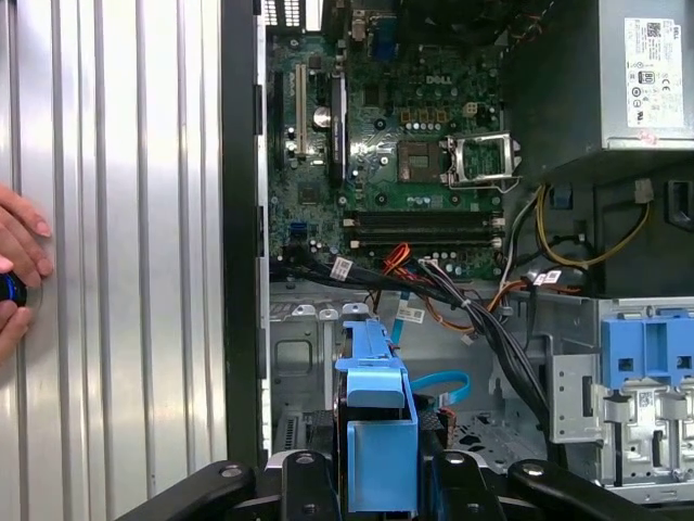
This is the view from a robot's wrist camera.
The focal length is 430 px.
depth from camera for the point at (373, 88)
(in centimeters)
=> Approx. 42.7 cm.
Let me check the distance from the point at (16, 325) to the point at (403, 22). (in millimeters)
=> Approx. 433 mm.
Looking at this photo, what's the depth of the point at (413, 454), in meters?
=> Approx. 0.127 m.
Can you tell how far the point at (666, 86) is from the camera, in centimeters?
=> Approx. 30.3 cm.
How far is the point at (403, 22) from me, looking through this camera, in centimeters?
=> Approx. 36.1 cm.
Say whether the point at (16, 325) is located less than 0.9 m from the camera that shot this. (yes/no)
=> Yes.
